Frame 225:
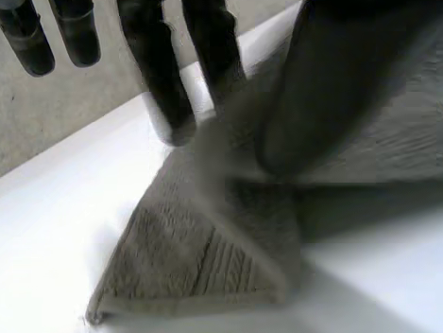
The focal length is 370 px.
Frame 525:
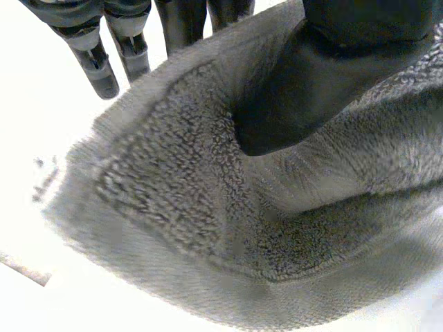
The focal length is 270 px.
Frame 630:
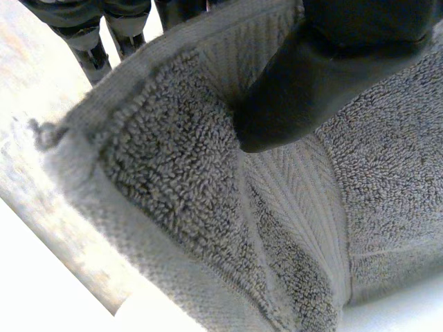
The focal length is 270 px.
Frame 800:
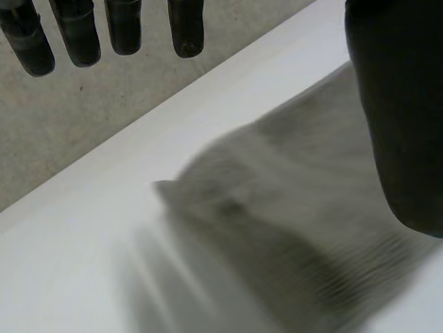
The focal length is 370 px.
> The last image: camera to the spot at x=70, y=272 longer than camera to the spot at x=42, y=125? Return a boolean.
False
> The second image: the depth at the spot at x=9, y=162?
The spot at x=9, y=162 appears at a camera distance of 500 millimetres.
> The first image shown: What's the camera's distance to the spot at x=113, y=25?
As far as I can tell, the spot at x=113, y=25 is 640 millimetres from the camera.
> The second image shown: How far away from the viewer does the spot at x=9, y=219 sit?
The picture puts the spot at x=9, y=219 at a depth of 516 millimetres.
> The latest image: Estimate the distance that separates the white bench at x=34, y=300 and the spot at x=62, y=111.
The spot at x=62, y=111 lies at a distance from the white bench at x=34, y=300 of about 381 millimetres.
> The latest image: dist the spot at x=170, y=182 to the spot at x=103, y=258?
The estimated distance from the spot at x=103, y=258 to the spot at x=170, y=182 is 113 millimetres.
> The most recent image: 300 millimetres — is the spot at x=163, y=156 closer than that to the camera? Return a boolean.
False
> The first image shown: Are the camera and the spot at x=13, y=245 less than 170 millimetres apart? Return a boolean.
False
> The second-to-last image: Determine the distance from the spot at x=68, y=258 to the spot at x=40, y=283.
The segment joining the spot at x=68, y=258 and the spot at x=40, y=283 has a length of 97 millimetres.
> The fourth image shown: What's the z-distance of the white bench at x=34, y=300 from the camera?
Relative to the camera, the white bench at x=34, y=300 sits at a depth of 329 millimetres.
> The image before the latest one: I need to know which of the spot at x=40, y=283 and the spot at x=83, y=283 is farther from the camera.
Of the spot at x=40, y=283 and the spot at x=83, y=283, the more distant from the viewpoint is the spot at x=83, y=283.
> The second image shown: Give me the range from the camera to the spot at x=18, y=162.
The spot at x=18, y=162 has a depth from the camera of 505 millimetres.
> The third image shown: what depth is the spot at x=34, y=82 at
Measured from the camera, the spot at x=34, y=82 is 569 millimetres away.
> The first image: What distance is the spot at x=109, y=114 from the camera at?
From where the picture was taken, the spot at x=109, y=114 is about 641 millimetres away.
